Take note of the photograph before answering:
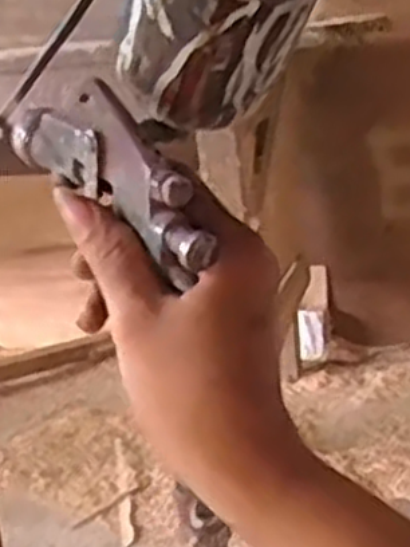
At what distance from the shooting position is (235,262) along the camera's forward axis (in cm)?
36.3

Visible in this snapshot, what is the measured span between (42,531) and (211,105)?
1.395m

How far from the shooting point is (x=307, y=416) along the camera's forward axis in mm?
2028

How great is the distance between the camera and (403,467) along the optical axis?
1.686 meters

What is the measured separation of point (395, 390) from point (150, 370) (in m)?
1.783

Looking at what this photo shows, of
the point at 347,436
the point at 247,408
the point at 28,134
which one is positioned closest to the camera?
the point at 247,408

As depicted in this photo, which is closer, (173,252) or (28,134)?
(173,252)

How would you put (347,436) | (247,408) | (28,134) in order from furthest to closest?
(347,436) → (28,134) → (247,408)

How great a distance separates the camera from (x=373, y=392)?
208.4 centimetres

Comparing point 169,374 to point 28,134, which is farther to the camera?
point 28,134

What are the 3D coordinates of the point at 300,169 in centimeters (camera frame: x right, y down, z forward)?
(21.8, -23.6, 218.4)

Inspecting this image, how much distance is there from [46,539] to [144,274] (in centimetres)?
135.5

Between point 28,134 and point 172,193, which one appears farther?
point 28,134

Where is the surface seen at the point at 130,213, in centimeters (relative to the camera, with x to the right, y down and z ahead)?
(-3.0, -2.4, 38.6)

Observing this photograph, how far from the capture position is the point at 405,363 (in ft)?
7.257

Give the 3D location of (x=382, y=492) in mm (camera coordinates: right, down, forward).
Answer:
(302, 373, 1618)

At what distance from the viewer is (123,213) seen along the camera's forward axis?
39.0cm

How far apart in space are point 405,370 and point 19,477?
2.915 feet

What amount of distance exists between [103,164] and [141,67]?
0.138ft

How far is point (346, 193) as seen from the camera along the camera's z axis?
2230 mm

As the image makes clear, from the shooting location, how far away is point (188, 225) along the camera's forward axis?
0.371 metres

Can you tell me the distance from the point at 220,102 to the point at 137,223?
0.061 meters

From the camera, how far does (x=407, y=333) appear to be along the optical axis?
93.90 inches
